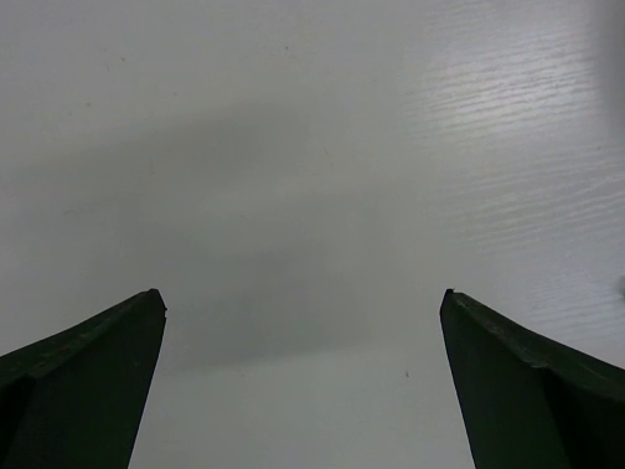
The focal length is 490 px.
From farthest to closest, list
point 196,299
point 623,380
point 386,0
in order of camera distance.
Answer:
point 196,299 → point 386,0 → point 623,380

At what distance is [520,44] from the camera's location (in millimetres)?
238

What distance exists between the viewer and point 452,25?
0.789 feet

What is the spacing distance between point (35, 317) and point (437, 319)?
9.69 inches

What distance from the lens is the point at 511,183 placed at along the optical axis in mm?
253

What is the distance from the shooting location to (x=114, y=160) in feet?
0.905

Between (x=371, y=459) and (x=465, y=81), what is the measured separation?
229mm

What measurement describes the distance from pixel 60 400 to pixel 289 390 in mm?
215

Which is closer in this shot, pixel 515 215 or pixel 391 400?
pixel 515 215

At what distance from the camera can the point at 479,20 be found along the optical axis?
0.238m

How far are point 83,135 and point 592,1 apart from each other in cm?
27.3

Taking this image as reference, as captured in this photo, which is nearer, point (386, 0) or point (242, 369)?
point (386, 0)

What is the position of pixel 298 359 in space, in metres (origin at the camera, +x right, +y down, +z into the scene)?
(-0.008, 0.075, 0.290)

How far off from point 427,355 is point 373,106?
144 millimetres

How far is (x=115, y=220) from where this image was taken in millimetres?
284

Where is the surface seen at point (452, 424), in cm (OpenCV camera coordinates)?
(8.4, 11.5, 28.8)

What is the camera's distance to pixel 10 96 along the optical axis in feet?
0.902

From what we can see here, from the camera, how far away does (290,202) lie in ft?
0.884

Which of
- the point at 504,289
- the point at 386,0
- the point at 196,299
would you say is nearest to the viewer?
the point at 386,0

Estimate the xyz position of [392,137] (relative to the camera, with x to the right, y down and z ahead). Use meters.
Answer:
(0.042, -0.051, 0.255)

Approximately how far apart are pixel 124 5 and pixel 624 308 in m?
0.314

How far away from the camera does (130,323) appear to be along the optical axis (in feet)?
0.411

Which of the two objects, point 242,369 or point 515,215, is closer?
point 515,215
